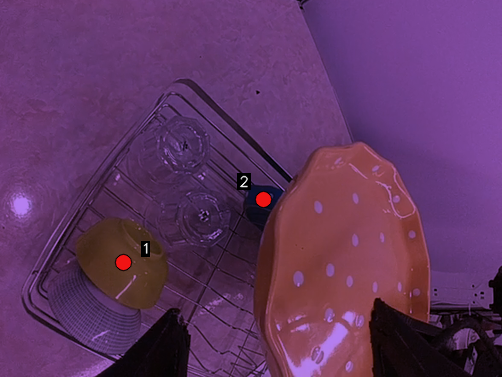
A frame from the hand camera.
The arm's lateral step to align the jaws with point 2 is 13 millimetres to the left.
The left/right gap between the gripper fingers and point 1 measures 143 millimetres to the left.
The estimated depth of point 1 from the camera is 252 millimetres.
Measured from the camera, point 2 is 372 millimetres away.
